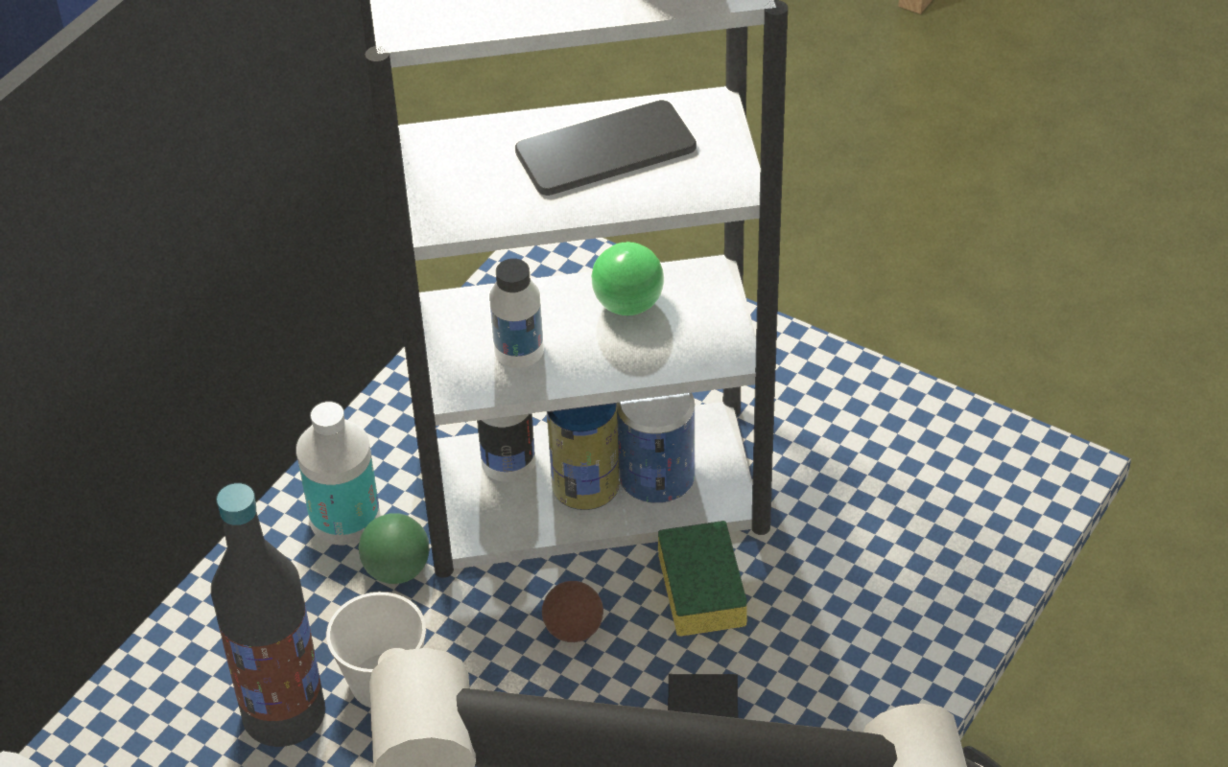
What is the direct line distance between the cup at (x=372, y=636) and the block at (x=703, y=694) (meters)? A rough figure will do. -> 0.3
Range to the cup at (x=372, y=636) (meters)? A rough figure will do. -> 2.1
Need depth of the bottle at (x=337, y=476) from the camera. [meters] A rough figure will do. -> 2.2
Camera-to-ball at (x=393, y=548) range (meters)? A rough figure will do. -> 2.2
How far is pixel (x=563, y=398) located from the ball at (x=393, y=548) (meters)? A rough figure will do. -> 0.2
